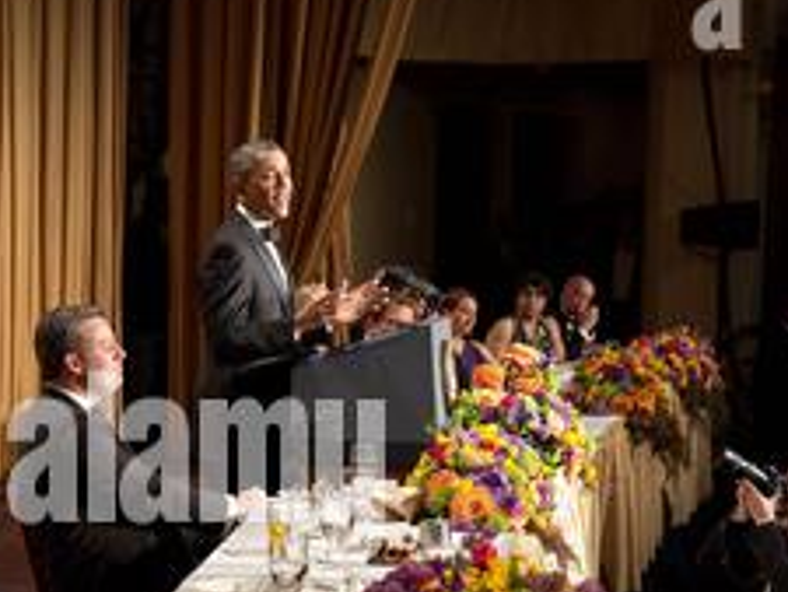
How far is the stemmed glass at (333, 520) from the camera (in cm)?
508.6
